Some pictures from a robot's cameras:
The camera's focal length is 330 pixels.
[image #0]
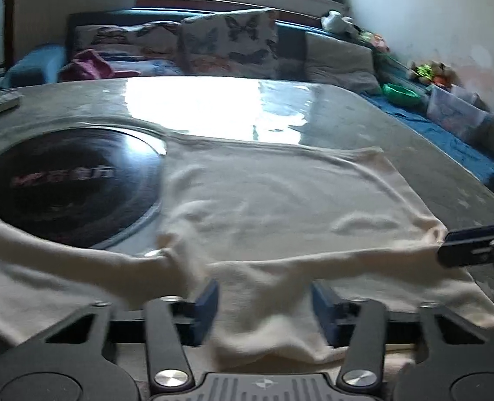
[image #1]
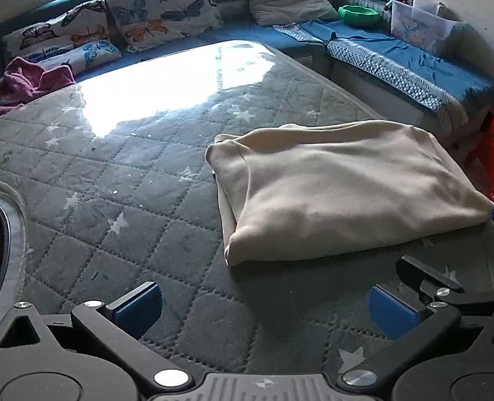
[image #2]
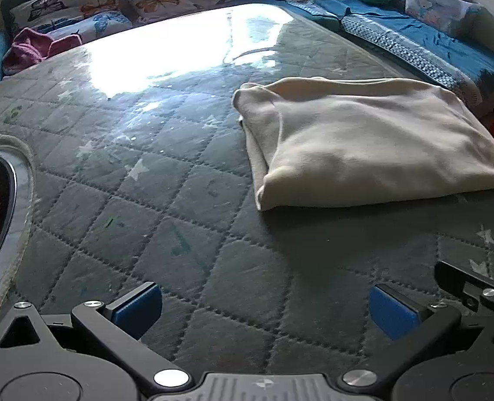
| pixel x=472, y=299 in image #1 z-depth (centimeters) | 11.7 |
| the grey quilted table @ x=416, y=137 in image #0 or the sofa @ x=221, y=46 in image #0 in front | grey quilted table |
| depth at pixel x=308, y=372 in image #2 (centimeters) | 16.5 |
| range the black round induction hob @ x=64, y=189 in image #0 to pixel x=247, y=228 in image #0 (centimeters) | 18.5 |
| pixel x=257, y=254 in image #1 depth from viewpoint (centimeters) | 24.5 |
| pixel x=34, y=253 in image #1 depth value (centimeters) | 26.6 |
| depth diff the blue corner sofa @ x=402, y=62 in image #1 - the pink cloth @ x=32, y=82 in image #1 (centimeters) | 23.3 |
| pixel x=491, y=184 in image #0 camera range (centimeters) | 134.2 |
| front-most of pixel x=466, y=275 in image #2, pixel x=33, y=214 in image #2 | pixel x=466, y=275 in image #2 |
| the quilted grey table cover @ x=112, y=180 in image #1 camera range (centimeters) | 33.6 |
